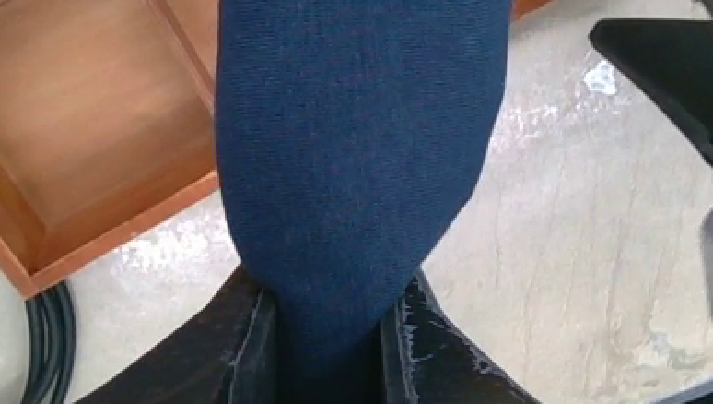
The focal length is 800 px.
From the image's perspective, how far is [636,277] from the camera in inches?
15.53

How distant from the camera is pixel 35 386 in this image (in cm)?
33.1

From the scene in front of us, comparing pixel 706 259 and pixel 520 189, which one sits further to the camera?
pixel 520 189

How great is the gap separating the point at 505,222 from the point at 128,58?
18.1cm

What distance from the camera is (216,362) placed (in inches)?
3.55

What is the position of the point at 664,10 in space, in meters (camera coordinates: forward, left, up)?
(0.351, -0.140, 0.087)

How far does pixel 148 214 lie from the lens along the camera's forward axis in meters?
0.285

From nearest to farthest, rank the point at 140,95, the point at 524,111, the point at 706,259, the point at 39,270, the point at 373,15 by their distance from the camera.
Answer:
the point at 373,15 → the point at 706,259 → the point at 39,270 → the point at 140,95 → the point at 524,111

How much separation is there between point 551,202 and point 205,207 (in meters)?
0.158

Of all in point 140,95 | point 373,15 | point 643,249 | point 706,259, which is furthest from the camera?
point 643,249

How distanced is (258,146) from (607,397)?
0.352 metres

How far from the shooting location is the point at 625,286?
0.395 m

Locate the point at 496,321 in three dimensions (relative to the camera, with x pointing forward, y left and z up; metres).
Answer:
(0.384, -0.067, -0.056)

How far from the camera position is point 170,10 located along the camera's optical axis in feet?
0.985

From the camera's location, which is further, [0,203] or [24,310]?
[24,310]

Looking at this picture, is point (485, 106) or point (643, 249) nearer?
point (485, 106)

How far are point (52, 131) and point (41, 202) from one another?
2.8 cm

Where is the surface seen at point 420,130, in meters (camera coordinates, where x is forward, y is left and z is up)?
(0.110, -0.009, 0.010)

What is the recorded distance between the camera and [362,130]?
10.8 cm

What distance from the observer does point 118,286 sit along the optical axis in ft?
1.103

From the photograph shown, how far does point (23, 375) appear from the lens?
0.337 meters

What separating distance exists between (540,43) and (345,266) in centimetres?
25.8
